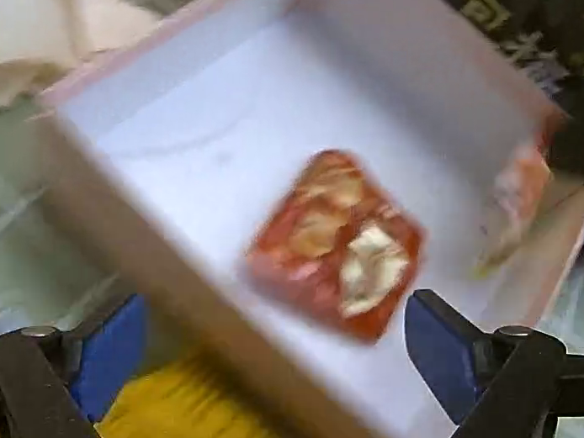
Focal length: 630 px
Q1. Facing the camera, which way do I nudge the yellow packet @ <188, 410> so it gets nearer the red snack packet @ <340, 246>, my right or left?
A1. left

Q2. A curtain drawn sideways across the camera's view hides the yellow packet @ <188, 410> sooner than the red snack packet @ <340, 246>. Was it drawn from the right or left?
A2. left

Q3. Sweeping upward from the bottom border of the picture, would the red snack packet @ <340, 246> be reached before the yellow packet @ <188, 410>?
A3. no

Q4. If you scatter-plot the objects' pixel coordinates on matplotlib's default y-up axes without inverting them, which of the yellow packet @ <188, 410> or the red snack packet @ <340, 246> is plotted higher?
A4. the yellow packet

